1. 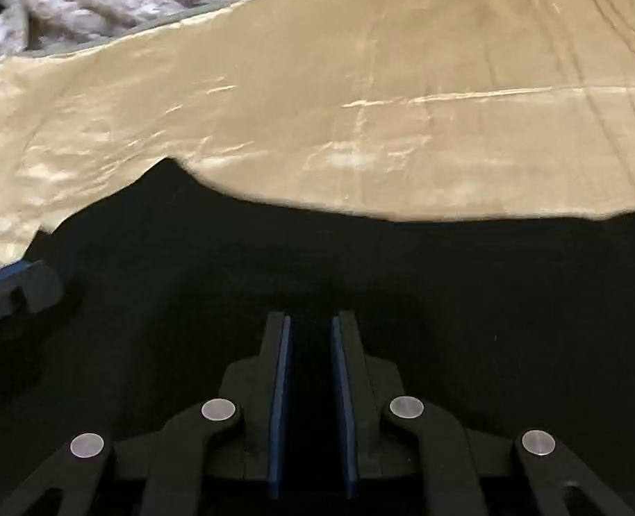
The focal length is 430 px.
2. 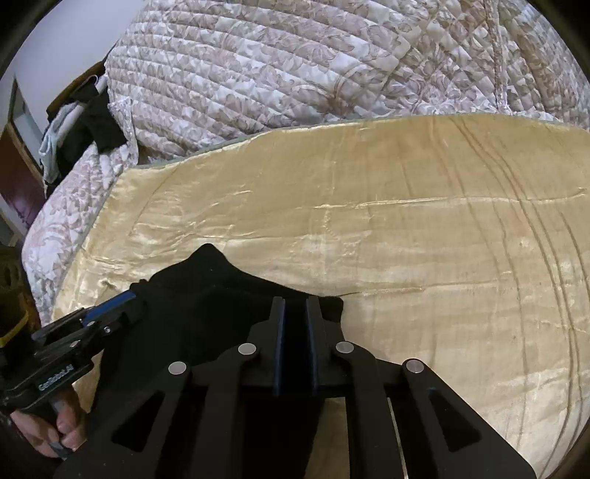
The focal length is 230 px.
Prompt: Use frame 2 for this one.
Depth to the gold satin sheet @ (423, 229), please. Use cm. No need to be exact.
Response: 14 centimetres.

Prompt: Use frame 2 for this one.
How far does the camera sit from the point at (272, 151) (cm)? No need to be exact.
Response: 28 centimetres.

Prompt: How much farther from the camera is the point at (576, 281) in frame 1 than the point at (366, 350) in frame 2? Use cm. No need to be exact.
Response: 4 centimetres.

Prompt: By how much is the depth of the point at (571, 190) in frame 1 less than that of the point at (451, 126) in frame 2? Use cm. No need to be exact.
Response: 5 centimetres.

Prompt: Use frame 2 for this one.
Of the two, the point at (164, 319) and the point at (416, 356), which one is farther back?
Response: The point at (164, 319).

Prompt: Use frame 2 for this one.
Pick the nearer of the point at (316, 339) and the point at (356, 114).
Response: The point at (316, 339).

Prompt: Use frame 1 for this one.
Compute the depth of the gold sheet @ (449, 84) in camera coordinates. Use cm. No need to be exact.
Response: 20 centimetres.

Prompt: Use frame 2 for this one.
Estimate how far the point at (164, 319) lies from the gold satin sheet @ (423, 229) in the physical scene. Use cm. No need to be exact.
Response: 19 centimetres.

